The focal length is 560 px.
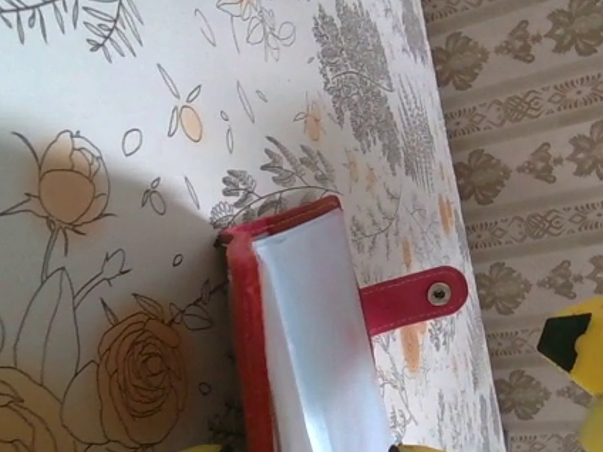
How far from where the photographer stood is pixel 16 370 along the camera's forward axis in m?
0.08

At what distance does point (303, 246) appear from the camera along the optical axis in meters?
0.16

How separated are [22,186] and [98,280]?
22 mm

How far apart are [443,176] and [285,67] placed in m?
0.35

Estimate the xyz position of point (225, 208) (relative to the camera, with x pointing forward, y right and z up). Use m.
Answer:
(0.149, -0.020, 0.005)

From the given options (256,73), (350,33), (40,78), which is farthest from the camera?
(350,33)

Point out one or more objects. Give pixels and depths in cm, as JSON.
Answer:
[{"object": "pale grey sheet", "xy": [317, 353], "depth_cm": 15.2}]

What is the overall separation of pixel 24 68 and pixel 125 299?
4.5 cm

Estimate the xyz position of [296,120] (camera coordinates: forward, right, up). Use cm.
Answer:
(21.0, -0.2, 3.9)

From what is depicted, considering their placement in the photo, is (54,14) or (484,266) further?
(484,266)

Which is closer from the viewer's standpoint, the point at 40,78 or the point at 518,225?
the point at 40,78

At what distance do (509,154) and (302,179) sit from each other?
1.729ft

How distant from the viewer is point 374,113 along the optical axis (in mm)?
327

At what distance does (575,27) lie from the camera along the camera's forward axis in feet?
2.05

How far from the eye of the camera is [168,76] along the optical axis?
0.14 metres

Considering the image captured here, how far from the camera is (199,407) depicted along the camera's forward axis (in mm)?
122

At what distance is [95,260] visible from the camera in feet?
0.34

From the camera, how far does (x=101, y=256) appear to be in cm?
10.4
